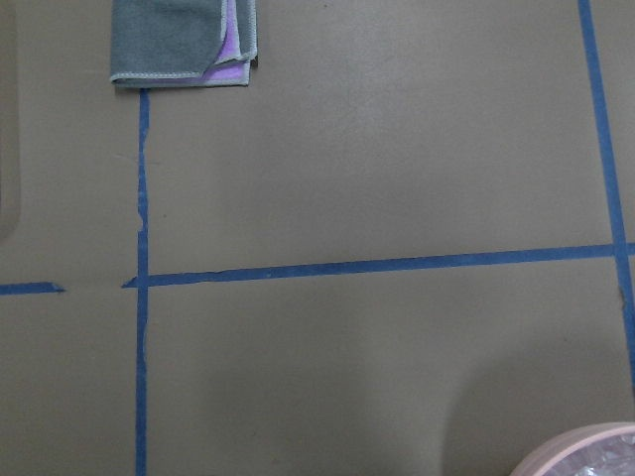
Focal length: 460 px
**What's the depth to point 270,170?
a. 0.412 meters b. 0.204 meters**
a. 0.412 meters

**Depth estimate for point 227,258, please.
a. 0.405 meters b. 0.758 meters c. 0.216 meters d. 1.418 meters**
a. 0.405 meters

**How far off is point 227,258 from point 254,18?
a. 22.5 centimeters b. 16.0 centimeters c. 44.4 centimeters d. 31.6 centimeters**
a. 22.5 centimeters

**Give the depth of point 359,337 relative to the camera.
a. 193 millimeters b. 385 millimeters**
b. 385 millimeters

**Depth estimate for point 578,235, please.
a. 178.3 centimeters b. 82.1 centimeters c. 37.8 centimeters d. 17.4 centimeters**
c. 37.8 centimeters

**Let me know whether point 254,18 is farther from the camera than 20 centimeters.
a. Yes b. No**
a. Yes

